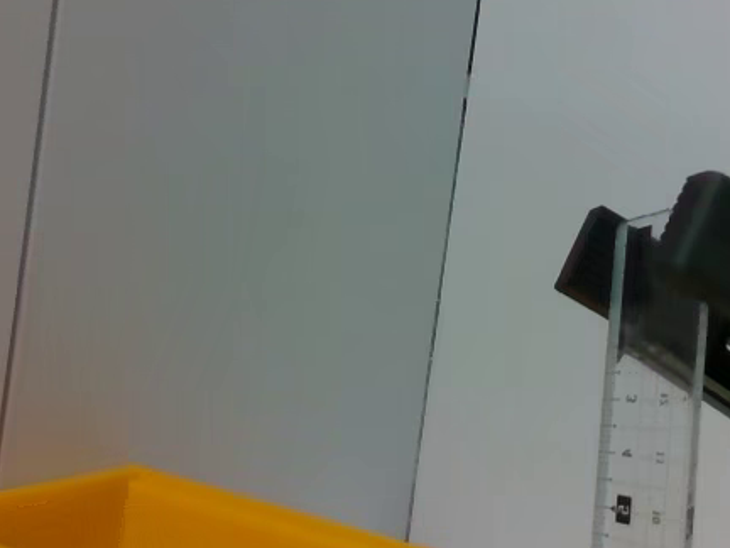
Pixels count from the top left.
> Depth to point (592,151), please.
Close to 740 millimetres.
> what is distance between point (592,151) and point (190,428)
I get 359 millimetres.
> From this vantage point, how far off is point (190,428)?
Somewhere near 556 millimetres.
